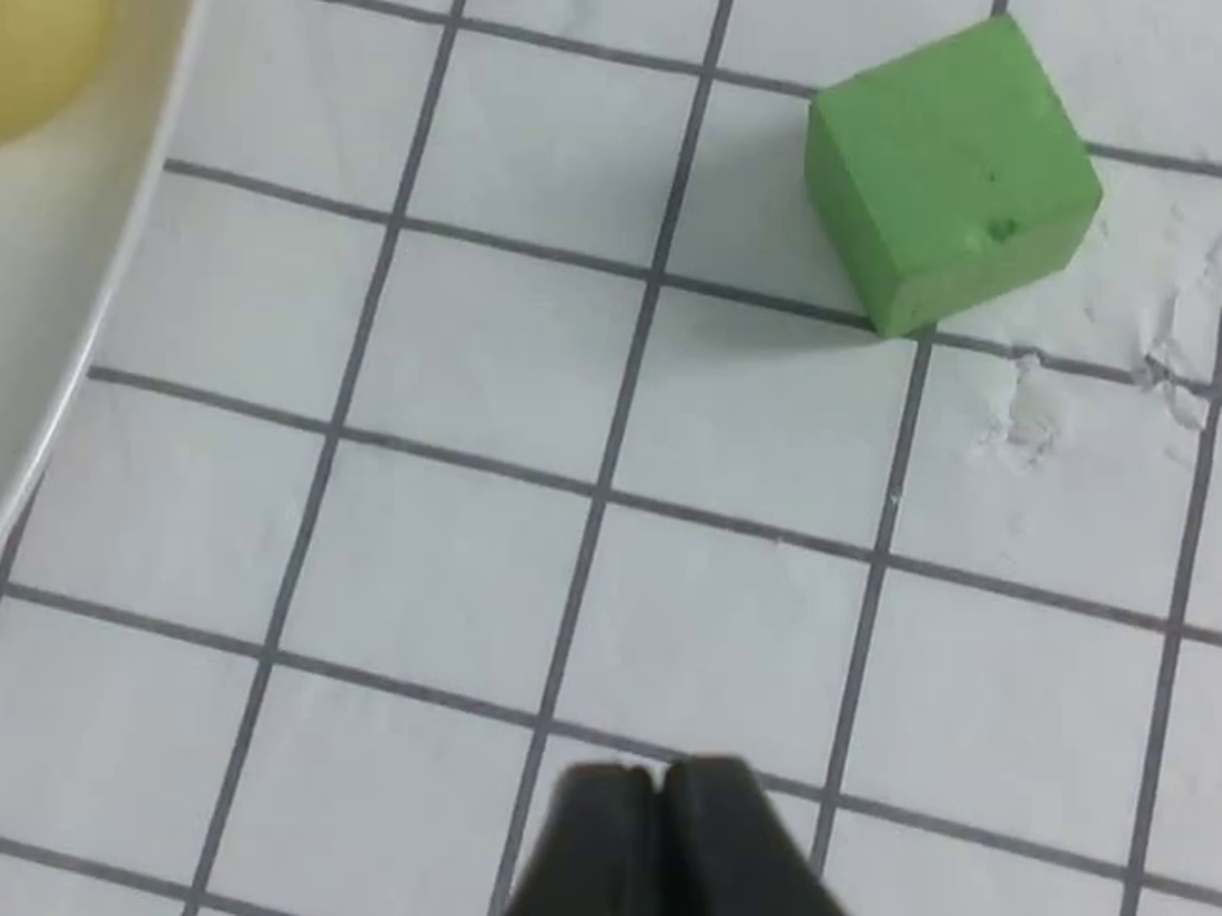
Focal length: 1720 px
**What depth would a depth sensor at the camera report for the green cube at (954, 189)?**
around 26.6 cm

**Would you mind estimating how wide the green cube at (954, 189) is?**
around 4.2 cm

